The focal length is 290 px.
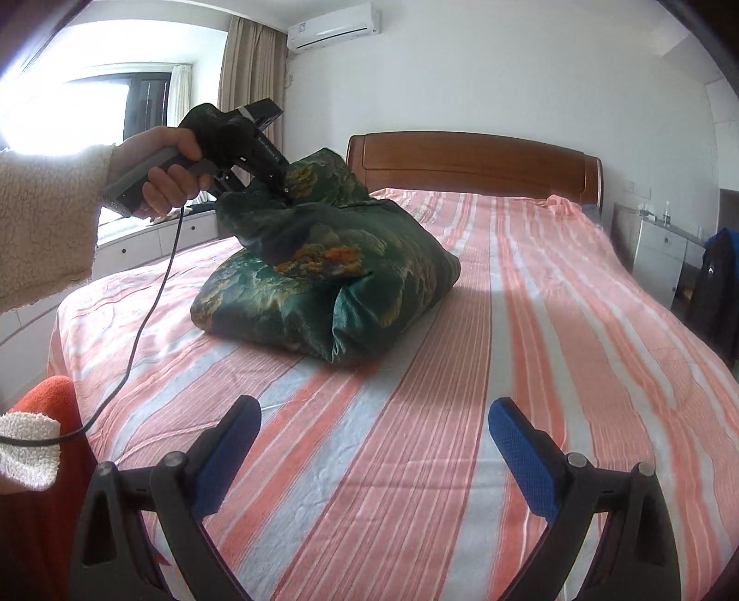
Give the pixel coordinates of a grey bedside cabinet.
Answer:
(665, 258)

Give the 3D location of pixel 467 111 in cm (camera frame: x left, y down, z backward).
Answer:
(-69.4, -148.9, -155.7)

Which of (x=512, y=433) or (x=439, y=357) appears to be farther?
(x=439, y=357)

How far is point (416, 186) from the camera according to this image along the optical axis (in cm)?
180.2

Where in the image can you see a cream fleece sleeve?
[46,222]

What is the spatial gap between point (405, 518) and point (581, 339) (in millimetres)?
351

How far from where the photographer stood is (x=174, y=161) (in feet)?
0.64

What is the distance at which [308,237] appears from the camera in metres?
0.25

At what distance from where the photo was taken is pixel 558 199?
1.37 metres

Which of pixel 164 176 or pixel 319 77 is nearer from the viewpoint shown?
pixel 164 176

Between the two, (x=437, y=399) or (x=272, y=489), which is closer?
(x=272, y=489)

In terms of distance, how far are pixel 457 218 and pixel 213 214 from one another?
198.3 cm

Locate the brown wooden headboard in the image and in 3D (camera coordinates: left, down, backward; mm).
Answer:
(470, 162), at (-663, -1031, -1593)

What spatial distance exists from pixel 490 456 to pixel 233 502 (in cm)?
18.2

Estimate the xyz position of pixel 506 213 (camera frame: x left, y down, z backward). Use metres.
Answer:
(-0.767, -0.585, -1.397)

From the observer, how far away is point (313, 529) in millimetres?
128

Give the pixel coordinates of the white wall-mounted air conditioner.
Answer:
[333, 24]

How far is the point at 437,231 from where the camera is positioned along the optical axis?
111.6cm

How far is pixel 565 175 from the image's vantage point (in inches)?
53.22

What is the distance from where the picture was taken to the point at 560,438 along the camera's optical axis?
179 millimetres

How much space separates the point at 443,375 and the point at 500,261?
59.2 centimetres
